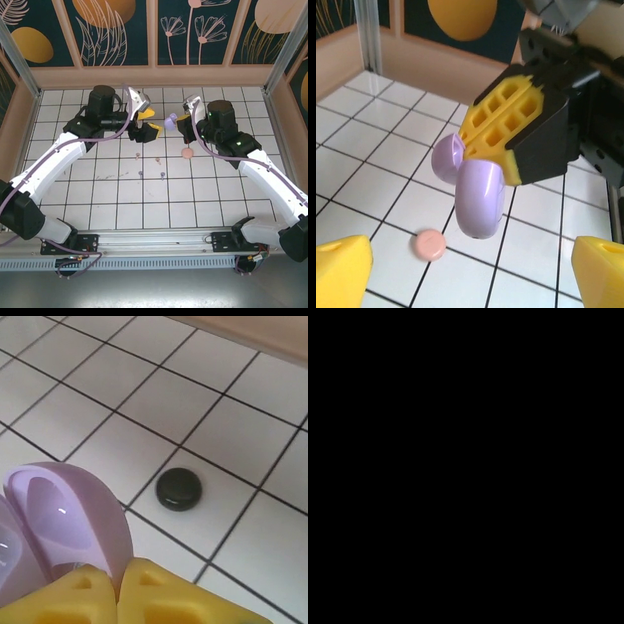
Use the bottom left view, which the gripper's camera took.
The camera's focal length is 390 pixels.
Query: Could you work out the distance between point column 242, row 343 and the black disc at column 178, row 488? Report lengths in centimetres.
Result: Straight line: 26.7 centimetres.
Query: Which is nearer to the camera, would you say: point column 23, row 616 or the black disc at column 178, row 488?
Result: point column 23, row 616
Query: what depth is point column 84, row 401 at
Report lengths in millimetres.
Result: It's roughly 515 millimetres from the lens.
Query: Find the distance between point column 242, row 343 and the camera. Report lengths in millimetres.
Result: It's 563 millimetres away.
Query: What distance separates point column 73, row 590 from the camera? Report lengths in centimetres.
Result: Point column 73, row 590 sits about 7.7 centimetres away.
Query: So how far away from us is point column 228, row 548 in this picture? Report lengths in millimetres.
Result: Point column 228, row 548 sits about 398 millimetres away.
